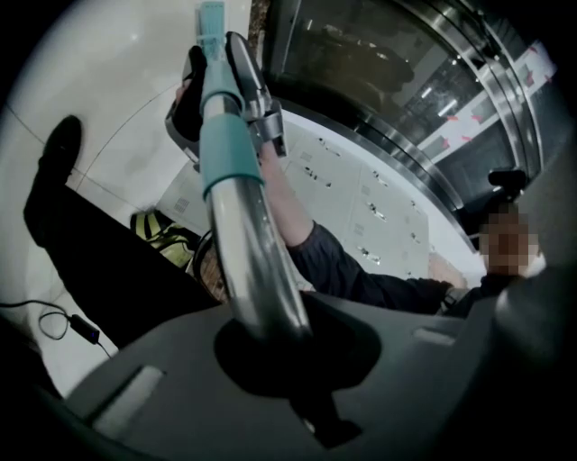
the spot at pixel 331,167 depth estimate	73.0 centimeters
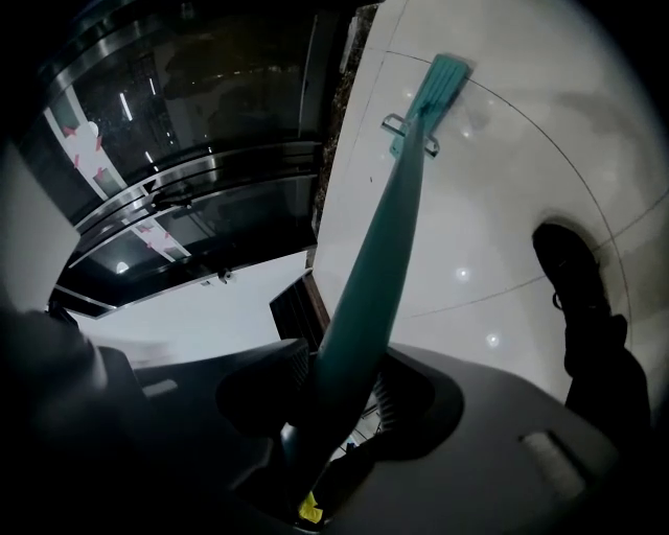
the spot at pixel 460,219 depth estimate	33.5 centimeters
